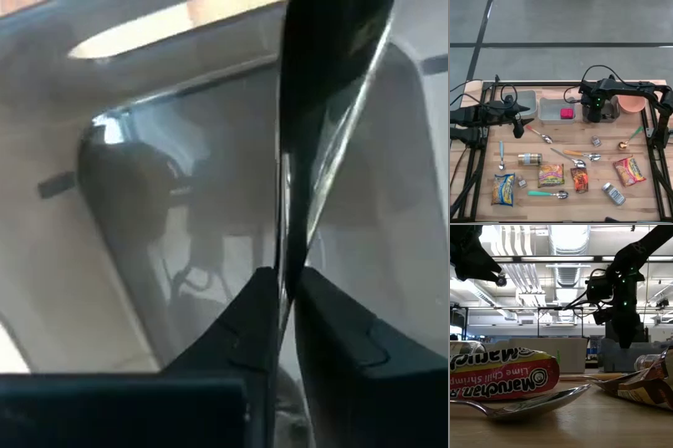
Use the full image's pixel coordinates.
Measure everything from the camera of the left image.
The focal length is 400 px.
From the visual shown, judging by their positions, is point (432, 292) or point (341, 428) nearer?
point (341, 428)

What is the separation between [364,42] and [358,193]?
58 mm

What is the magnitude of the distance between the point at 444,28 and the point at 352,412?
128 mm

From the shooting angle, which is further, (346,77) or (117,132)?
(117,132)

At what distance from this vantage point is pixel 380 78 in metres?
0.133

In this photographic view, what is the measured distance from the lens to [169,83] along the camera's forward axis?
0.439ft

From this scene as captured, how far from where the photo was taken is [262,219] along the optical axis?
147 mm

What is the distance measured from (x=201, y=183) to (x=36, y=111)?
0.190 feet

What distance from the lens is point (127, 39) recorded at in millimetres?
130

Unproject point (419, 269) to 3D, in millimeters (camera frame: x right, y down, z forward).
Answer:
(76, 18, 151)

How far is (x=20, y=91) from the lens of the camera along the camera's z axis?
0.441 feet

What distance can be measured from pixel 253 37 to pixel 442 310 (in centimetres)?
12.5

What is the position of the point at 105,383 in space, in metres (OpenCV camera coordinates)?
(-0.010, 0.014, 0.035)

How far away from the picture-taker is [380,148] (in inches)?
5.46

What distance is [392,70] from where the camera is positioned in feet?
0.433

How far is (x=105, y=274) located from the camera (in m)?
0.154

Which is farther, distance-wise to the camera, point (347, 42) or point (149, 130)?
point (149, 130)
